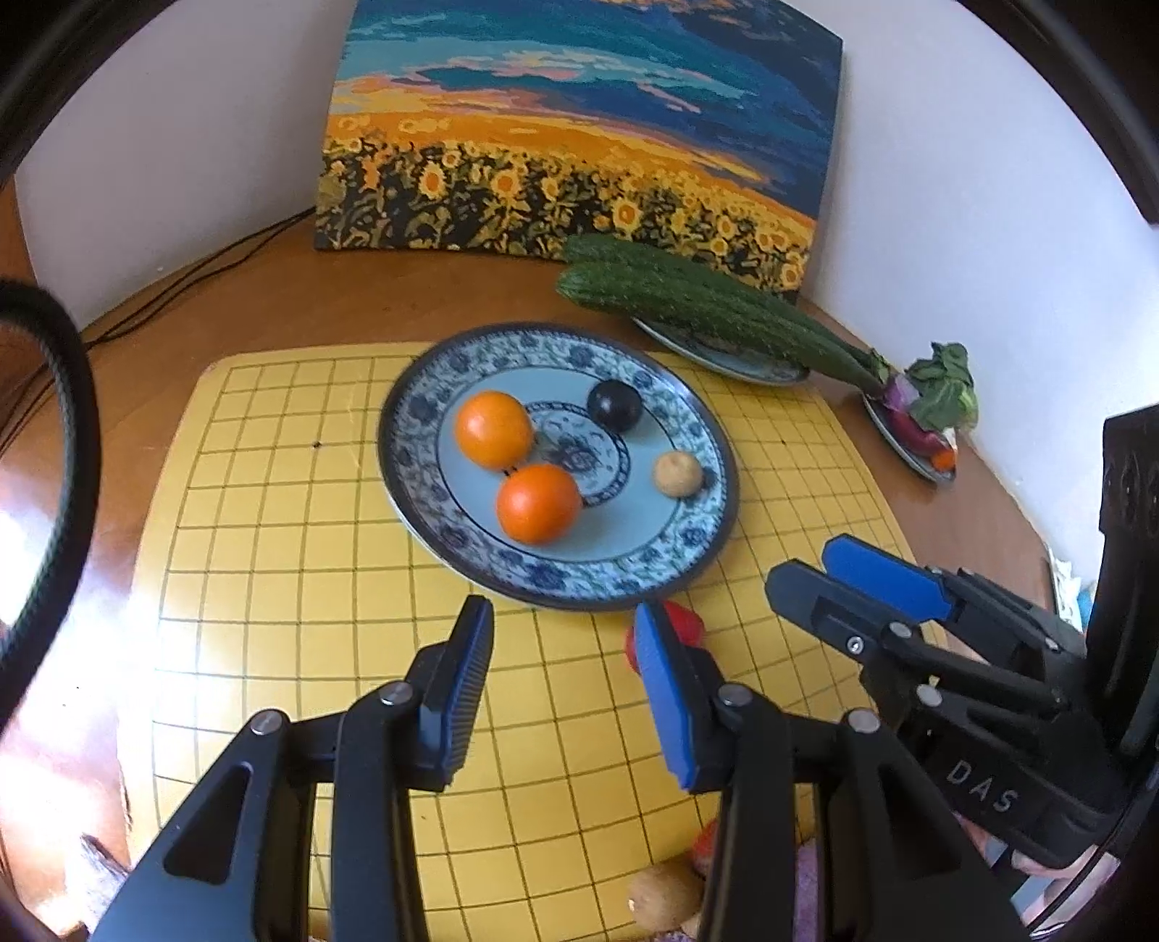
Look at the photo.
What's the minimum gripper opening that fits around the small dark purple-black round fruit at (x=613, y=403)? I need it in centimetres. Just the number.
3
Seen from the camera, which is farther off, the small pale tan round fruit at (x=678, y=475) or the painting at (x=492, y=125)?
painting
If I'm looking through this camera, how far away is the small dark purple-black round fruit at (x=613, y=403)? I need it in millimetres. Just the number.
216
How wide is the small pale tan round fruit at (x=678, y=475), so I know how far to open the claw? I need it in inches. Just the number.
1
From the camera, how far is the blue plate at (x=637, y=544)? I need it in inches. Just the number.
8
